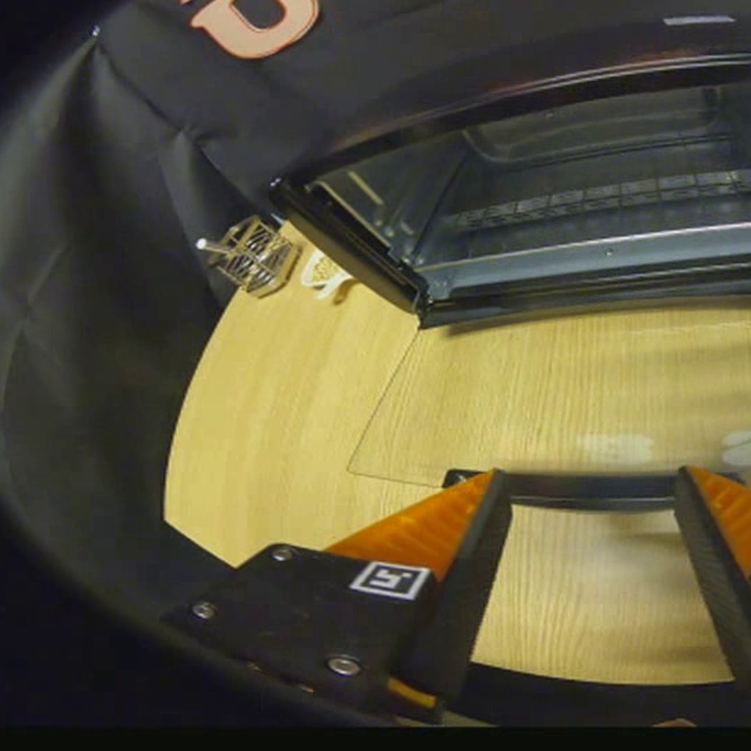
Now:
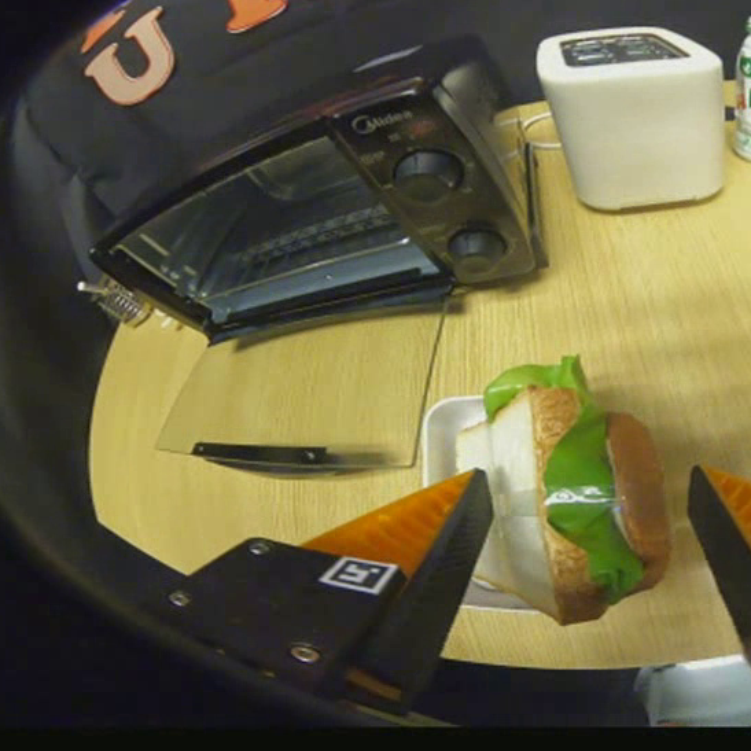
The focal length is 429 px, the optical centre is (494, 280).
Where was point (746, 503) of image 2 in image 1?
on the gripper
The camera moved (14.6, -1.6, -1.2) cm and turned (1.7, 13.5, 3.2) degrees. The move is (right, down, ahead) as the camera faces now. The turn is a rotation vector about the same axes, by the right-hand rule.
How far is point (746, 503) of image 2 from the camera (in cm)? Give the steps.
Match in image 1: it moves with the camera, so can't triangulate
Depth ~ 9.6 cm
